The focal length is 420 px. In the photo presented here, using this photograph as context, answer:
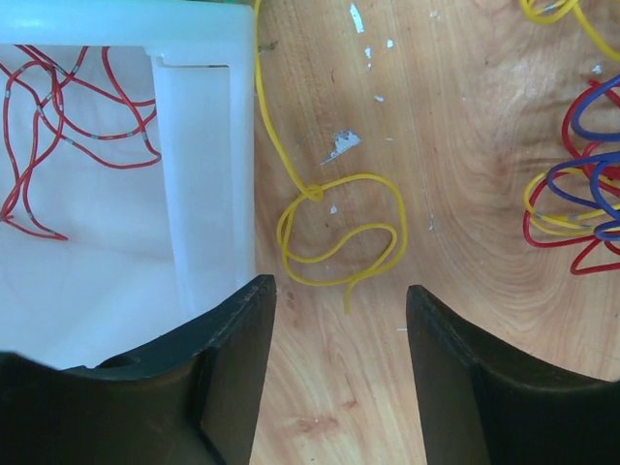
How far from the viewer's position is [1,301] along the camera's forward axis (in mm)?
168

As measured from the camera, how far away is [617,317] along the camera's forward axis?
0.17 meters

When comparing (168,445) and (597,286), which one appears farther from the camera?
(597,286)

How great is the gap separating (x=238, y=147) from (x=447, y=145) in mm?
74

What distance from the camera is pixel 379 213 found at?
0.550 ft

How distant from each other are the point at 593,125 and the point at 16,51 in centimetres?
20.8

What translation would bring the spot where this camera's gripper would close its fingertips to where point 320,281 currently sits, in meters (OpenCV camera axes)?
(-0.006, 0.002, 0.041)

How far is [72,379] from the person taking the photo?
0.04m

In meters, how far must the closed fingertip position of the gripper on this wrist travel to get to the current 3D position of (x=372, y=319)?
0.05

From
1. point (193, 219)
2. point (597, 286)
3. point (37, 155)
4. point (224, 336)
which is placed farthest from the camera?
point (37, 155)

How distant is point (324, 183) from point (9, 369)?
0.451 ft

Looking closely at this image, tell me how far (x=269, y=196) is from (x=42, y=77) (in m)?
0.10

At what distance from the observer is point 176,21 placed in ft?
0.34

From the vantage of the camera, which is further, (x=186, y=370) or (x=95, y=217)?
(x=95, y=217)

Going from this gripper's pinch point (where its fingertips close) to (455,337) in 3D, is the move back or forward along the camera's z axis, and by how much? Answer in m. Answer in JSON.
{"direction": "back", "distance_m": 0.058}

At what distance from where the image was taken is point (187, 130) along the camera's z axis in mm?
123

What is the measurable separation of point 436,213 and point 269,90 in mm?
78

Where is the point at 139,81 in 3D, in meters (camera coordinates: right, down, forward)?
(-0.062, -0.055, 0.158)

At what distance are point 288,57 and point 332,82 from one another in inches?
0.70

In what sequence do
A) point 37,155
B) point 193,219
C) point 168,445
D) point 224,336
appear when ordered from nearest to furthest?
1. point 168,445
2. point 224,336
3. point 193,219
4. point 37,155

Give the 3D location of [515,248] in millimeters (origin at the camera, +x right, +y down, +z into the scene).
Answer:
(83, 6, 161)

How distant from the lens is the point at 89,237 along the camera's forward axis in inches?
7.99

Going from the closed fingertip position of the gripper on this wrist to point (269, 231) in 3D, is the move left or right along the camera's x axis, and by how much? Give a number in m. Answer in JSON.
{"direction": "left", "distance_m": 0.028}

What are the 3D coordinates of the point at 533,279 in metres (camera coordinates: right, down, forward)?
(0.093, 0.019, 0.166)

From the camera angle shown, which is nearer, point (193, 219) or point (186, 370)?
point (186, 370)

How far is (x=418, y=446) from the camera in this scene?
9.09 inches

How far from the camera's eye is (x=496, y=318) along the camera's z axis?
0.18 m
